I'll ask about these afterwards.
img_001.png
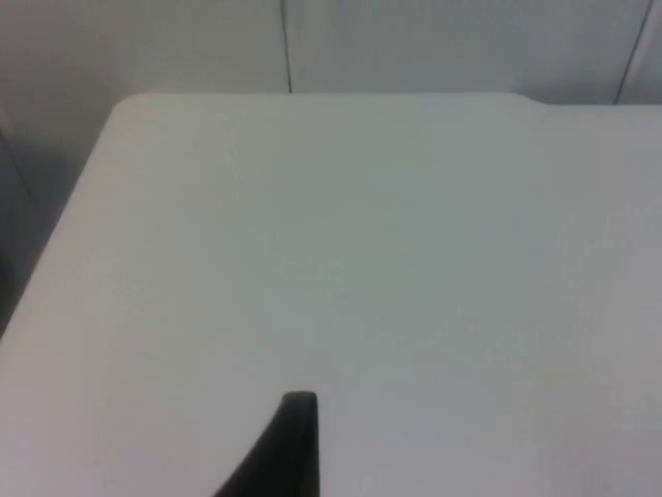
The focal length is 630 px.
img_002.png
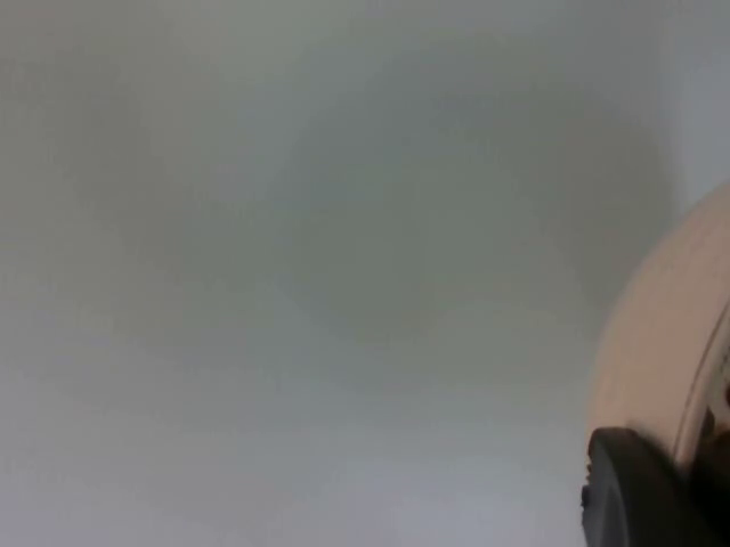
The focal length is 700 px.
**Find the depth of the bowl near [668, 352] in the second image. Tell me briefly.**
Around 10.7 centimetres.

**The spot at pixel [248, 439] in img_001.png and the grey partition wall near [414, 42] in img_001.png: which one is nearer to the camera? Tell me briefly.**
I'd say the spot at pixel [248, 439] in img_001.png.

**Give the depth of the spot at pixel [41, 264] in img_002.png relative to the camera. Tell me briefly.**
The spot at pixel [41, 264] in img_002.png sits about 22.8 centimetres away.

